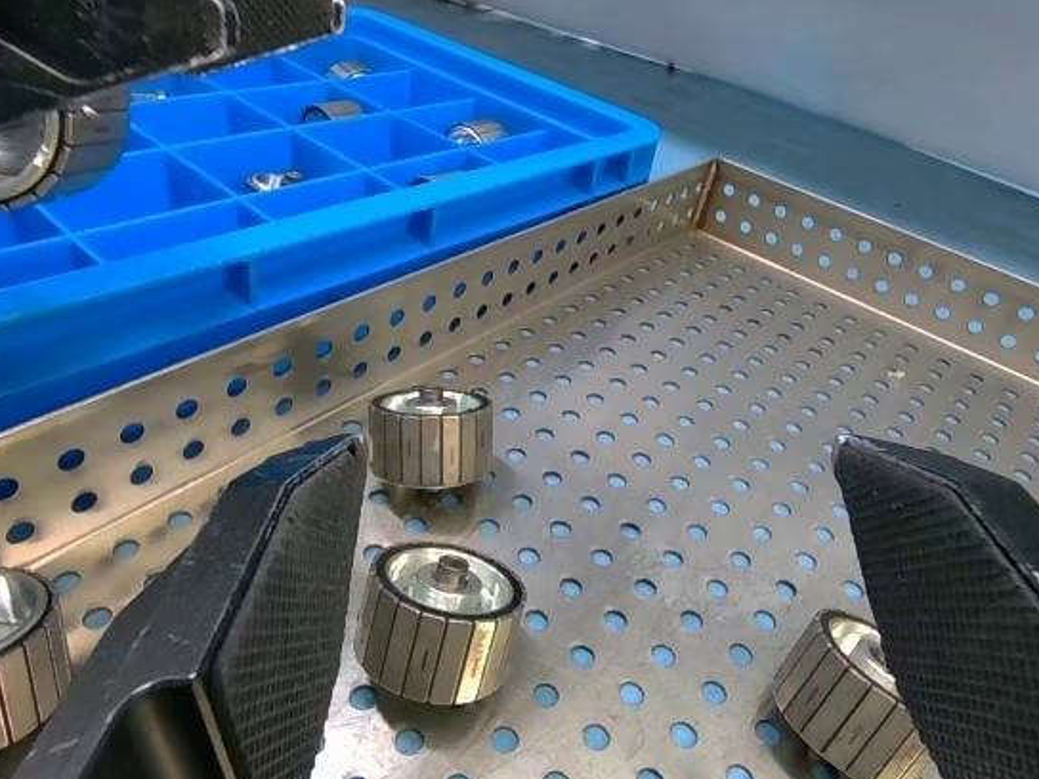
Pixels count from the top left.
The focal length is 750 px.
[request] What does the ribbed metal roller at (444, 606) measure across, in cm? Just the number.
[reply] 3.3
